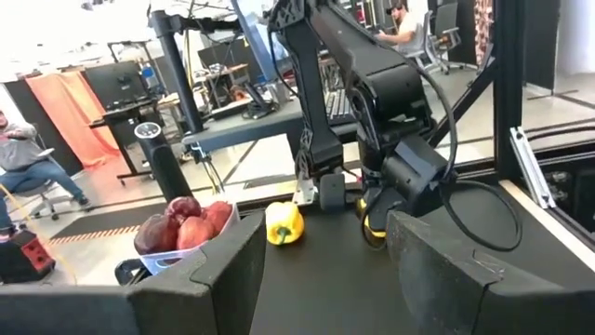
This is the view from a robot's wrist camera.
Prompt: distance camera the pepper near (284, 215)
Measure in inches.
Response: 22.2 in.

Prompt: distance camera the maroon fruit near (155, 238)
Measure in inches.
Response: 20.1 in.

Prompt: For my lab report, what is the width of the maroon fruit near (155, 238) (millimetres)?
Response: 72 mm.

